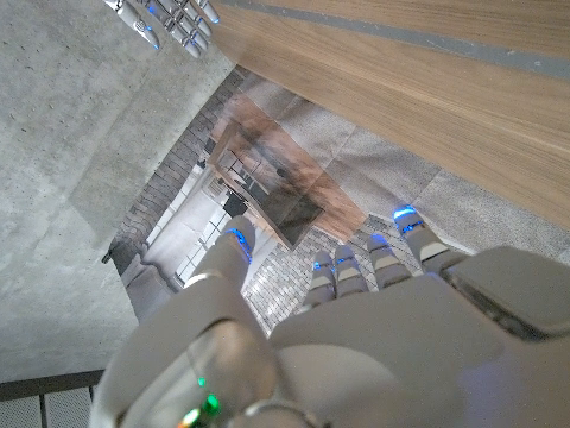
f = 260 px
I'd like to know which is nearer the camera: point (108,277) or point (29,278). point (29,278)
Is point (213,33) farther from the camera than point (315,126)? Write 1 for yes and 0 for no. 1
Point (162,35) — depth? 86.2 centimetres
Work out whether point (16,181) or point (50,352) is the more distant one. point (50,352)
